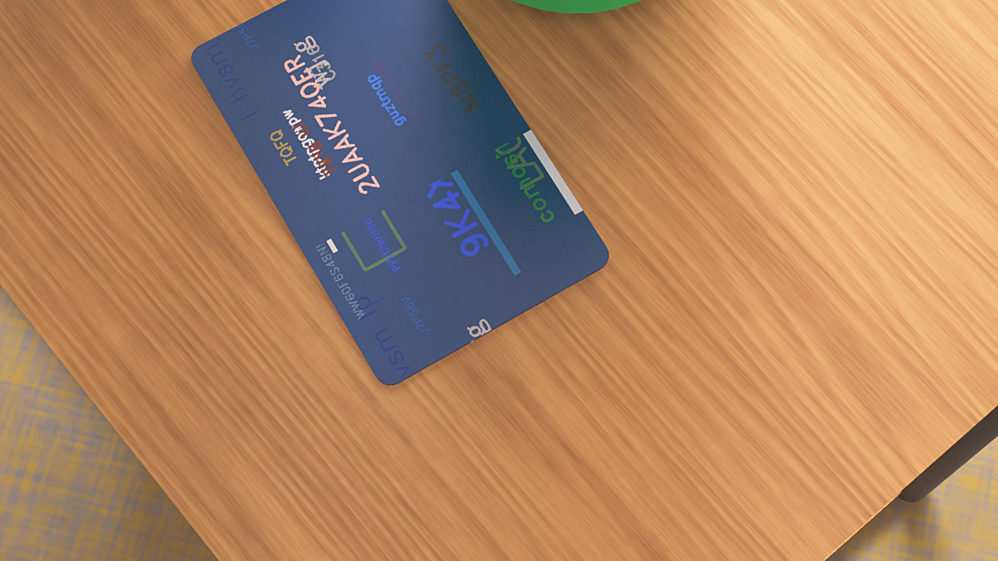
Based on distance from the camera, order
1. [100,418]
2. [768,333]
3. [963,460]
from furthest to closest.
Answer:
1. [100,418]
2. [963,460]
3. [768,333]

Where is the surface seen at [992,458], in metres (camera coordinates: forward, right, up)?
(0.643, 0.184, -0.066)

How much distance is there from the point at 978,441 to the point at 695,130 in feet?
0.748

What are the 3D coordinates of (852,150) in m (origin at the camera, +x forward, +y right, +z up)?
(0.360, 0.074, 0.027)

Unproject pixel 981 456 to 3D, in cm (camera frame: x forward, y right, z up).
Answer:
(64.3, 18.0, -6.6)

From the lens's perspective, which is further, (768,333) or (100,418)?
(100,418)

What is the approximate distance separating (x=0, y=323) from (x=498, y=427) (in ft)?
1.217

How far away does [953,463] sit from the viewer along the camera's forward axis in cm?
57.4

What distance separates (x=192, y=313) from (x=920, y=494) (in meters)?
0.355

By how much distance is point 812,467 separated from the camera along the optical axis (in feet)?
1.112

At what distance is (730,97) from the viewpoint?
364mm

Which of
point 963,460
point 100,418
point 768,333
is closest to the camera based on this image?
point 768,333

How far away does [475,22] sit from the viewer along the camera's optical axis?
370mm

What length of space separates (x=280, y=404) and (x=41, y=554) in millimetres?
323

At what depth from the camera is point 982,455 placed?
2.111 ft

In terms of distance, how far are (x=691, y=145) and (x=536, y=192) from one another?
1.35 inches

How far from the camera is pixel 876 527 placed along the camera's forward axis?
2.083 ft

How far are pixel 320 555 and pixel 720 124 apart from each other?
0.122 meters

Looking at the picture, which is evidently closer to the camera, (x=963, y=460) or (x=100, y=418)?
(x=963, y=460)

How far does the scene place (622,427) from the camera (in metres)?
0.342

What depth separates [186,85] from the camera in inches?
14.37

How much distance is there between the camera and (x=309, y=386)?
1.129 ft

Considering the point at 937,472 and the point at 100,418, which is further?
the point at 100,418
